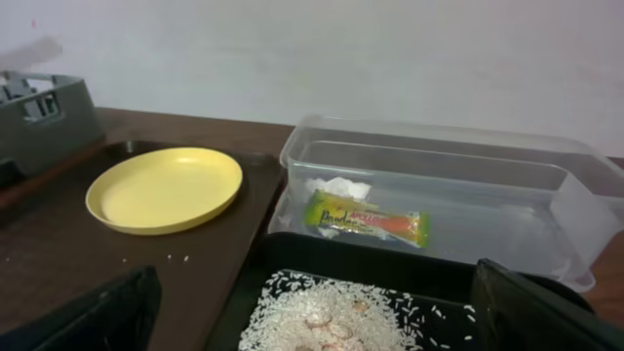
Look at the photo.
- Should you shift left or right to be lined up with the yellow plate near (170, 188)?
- Left!
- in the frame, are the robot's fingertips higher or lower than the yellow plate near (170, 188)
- In the frame, the robot's fingertips appear lower than the yellow plate near (170, 188).
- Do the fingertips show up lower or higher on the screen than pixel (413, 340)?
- The fingertips are higher in the photo.
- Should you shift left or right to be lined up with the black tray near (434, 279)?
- Right!
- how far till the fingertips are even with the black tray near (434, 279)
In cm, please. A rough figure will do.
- Close to 14 cm.
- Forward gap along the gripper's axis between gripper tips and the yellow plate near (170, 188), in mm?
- About 302 mm along the axis.
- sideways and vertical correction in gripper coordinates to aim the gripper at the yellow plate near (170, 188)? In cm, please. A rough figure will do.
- Go 19 cm left and 12 cm down.
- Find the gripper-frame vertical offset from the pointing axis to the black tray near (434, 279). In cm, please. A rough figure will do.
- It's 13 cm down in the gripper's frame.
